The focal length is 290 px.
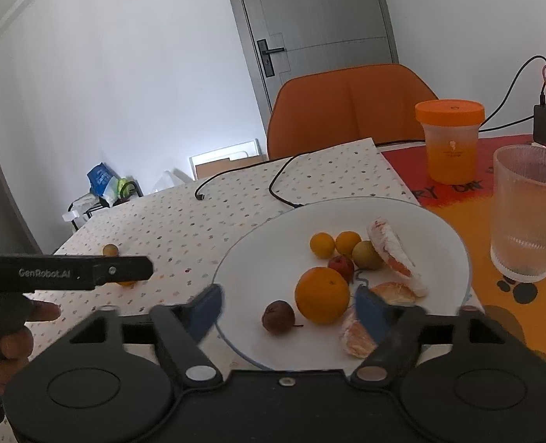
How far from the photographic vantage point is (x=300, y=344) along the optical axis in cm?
19.2

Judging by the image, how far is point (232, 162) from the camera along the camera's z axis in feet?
5.691

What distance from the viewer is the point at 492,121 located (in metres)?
0.722

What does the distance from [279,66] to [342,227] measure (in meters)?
1.489

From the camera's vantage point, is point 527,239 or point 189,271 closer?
point 527,239

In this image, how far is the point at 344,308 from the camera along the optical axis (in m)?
0.194

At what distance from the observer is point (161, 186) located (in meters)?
1.685

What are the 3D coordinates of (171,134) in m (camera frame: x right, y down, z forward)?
(-0.653, -0.559, 1.736)

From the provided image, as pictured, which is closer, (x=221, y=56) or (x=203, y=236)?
(x=203, y=236)

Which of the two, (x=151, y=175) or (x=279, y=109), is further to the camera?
(x=151, y=175)

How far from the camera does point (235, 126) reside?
169.4cm

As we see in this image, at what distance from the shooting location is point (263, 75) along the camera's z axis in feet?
4.971

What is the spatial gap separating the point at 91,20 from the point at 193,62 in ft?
2.968

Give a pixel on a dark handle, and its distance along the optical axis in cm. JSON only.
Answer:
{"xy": [270, 51], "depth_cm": 144.2}

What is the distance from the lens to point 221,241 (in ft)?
1.177

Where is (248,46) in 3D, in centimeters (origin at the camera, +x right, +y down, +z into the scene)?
(-14.9, -98.7, 143.4)

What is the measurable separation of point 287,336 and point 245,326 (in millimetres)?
32

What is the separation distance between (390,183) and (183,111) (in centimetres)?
160.5
